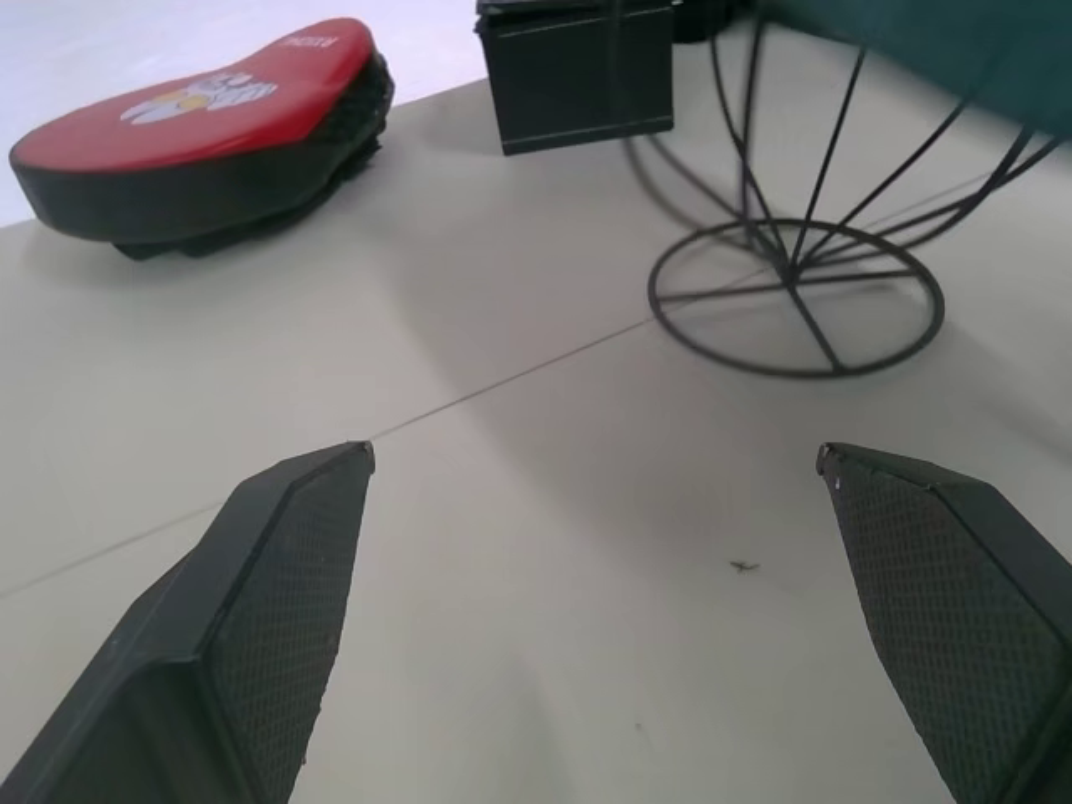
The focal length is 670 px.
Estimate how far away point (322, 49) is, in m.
0.456
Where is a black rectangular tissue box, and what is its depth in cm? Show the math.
Position in the image: (556, 92)
Endpoints: (489, 77), (670, 77)
Apparent size = 670 - 489 = 181 px
Real size: about 11.8 cm
Distance = focal length * real size / apparent size = 670 * 11.8 / 181 = 43.7 cm
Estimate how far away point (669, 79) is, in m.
0.430
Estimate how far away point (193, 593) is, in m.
0.061
